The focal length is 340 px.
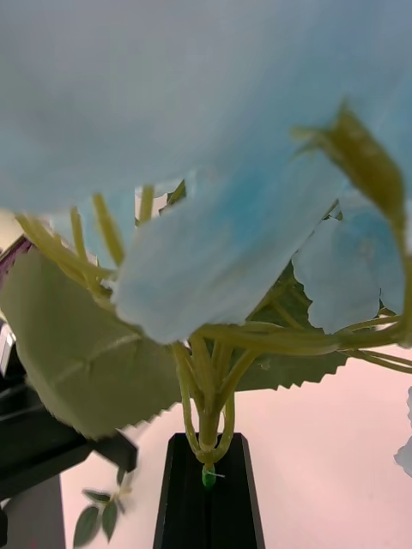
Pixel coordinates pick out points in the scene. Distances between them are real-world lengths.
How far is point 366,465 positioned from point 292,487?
9.1 centimetres

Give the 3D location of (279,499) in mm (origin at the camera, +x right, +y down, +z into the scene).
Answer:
(90, 261, 388)

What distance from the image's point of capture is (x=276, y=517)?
0.376 meters

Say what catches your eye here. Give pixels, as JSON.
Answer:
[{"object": "blue flower", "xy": [215, 172]}]

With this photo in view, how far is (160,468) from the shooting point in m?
0.547

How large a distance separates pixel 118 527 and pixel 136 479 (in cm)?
6.8

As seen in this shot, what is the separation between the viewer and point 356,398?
40.3 cm

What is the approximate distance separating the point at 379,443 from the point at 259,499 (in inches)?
6.25

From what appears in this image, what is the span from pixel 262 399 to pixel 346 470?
6.23 inches

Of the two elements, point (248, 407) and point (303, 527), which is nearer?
point (303, 527)

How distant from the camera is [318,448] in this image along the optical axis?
1.298ft

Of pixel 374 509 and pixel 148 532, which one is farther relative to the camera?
pixel 148 532

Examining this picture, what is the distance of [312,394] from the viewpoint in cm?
44.9

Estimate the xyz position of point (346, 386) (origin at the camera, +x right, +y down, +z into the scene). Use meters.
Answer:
(0.182, 0.140, 0.422)

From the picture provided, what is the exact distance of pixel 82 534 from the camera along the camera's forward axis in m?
0.565

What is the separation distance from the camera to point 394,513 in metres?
0.309

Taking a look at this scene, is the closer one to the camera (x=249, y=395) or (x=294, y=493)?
(x=294, y=493)

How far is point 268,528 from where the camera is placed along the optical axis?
375 mm
